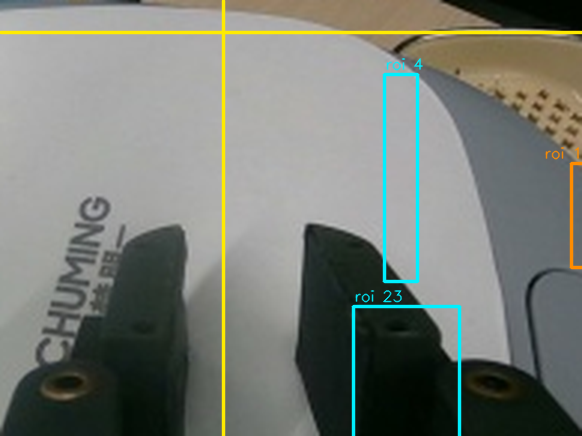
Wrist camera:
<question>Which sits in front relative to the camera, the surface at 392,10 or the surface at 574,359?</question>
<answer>the surface at 574,359</answer>
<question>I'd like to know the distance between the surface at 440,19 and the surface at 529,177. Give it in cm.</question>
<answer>48.2 cm</answer>
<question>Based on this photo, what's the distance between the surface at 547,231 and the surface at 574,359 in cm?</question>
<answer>2.9 cm</answer>
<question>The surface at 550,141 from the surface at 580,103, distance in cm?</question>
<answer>24.9 cm</answer>
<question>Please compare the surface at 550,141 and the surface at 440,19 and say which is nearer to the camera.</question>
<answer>the surface at 550,141</answer>
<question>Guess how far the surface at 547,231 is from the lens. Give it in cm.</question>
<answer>14.5 cm</answer>
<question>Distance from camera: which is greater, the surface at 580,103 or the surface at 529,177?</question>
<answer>the surface at 580,103</answer>
